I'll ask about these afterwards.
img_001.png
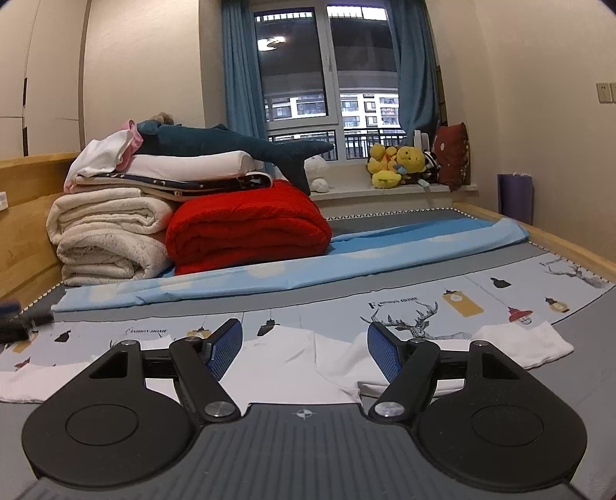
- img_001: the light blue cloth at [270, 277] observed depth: 34 inches.
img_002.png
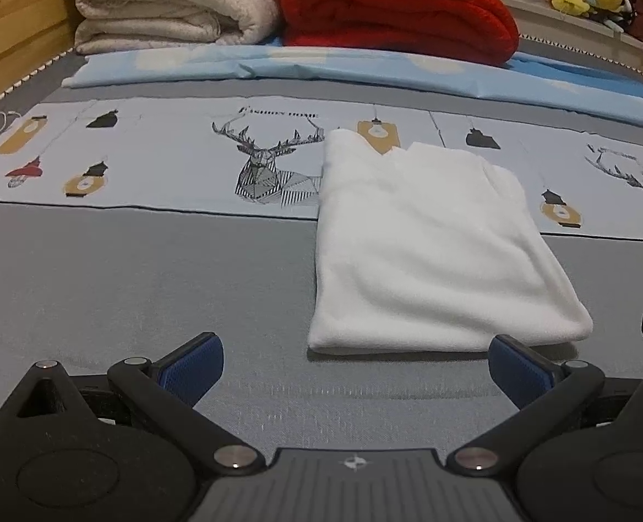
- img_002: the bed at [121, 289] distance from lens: 14 inches.
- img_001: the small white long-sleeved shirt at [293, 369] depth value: 19 inches.
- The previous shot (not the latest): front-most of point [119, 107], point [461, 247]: Point [461, 247].
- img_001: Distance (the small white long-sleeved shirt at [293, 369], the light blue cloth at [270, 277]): 16 inches.
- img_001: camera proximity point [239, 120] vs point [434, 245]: Point [434, 245].
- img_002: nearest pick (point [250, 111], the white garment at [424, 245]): The white garment at [424, 245].
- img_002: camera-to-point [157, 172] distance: 19 inches.
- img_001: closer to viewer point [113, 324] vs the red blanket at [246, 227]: Point [113, 324].
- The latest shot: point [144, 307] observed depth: 13 inches.
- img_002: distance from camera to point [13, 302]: 13 inches.
